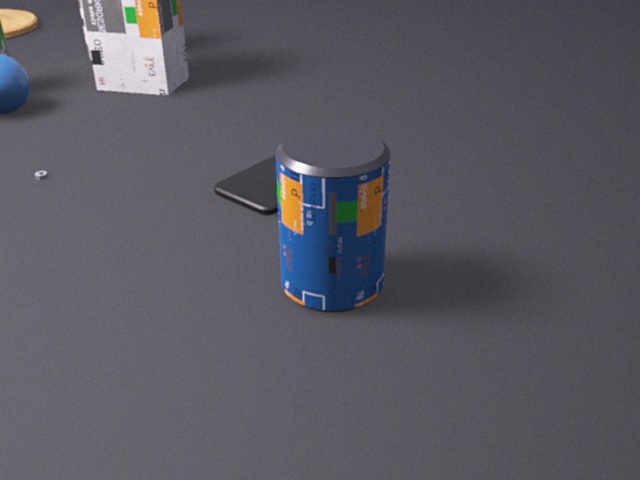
- I want to know how far the can at column 332, row 216 is from pixel column 121, row 51.
- Just about 50.9 centimeters.
- How much distance separates the camera from the can at column 332, row 216?
- Roughly 43.3 centimeters from the viewpoint.
- Which one is less deep in the scene, pixel column 239, row 11 or pixel column 121, row 51?
- It's pixel column 121, row 51.
